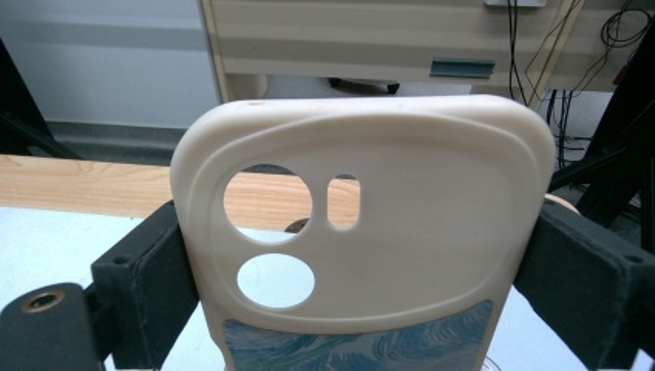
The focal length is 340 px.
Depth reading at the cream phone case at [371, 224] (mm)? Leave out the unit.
79
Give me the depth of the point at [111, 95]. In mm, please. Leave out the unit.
1399
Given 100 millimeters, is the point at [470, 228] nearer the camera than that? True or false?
true
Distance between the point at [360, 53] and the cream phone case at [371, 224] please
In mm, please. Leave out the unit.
1229
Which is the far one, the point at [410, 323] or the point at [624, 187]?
point at [624, 187]
